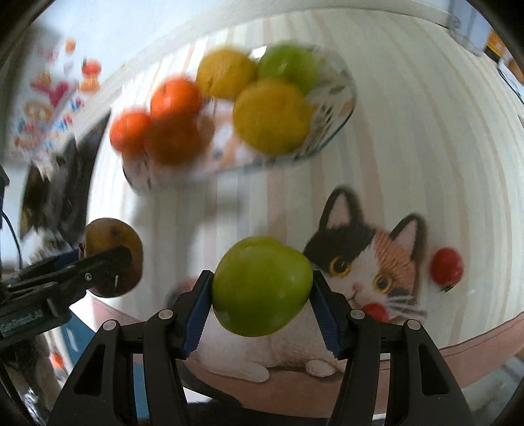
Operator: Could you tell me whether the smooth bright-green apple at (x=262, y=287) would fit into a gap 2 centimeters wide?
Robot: No.
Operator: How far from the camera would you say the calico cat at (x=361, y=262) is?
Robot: Roughly 14.1 centimeters.
